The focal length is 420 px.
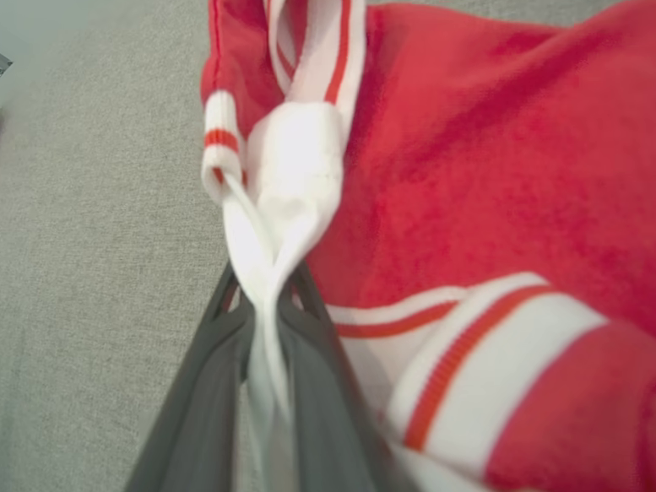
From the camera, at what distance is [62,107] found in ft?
0.976

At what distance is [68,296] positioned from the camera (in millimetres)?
210

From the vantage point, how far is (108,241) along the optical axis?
0.691 ft

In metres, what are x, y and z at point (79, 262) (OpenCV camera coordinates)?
(-0.141, 0.010, 0.217)

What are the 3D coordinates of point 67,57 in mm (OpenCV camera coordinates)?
(-236, -172, 332)

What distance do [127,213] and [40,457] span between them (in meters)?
0.130

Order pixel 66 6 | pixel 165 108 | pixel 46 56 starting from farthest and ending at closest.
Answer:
pixel 66 6 → pixel 46 56 → pixel 165 108

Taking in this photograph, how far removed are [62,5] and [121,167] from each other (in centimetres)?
65.6

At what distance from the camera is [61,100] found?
0.304 m

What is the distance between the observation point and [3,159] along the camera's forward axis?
1.054 ft

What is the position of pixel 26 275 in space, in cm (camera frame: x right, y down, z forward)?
(-19.3, 2.0, 23.7)

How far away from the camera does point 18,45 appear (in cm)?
74.1

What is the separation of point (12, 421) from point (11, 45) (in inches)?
35.36

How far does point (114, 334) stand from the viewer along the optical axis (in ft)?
0.614

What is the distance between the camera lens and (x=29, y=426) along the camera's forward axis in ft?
0.647

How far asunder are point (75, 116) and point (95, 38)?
92 millimetres

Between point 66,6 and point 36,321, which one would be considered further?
point 66,6

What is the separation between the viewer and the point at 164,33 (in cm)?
26.4

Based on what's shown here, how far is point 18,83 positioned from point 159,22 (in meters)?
0.230

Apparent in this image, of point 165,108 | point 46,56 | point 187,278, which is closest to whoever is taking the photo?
point 187,278

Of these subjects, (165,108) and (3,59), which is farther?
(3,59)

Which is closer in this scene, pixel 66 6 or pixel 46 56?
pixel 46 56
